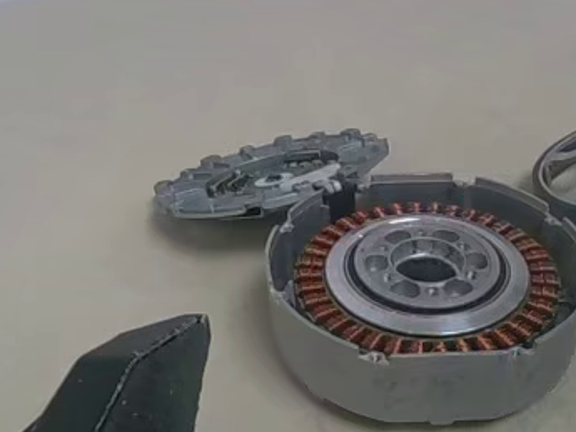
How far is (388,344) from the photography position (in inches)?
6.52

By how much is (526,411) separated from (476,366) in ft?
0.08

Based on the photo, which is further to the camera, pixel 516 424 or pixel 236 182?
pixel 236 182

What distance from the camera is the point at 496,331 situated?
0.17m

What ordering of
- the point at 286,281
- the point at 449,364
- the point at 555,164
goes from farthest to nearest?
the point at 555,164
the point at 286,281
the point at 449,364

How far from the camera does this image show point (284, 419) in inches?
6.74

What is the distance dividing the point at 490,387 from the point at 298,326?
5.1 cm

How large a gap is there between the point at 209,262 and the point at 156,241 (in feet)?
0.09

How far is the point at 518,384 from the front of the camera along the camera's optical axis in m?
0.16

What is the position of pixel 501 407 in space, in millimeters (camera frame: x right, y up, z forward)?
(54, -49, 159)

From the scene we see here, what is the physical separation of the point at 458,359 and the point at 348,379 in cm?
2.9

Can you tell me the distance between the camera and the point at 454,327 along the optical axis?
0.547ft

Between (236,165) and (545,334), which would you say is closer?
(545,334)

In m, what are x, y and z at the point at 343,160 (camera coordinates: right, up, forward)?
(0.021, 0.020, 0.252)

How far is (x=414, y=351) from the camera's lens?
0.532ft

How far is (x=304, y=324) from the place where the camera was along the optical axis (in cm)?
16.8

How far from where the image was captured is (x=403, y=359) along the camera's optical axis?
0.503 feet
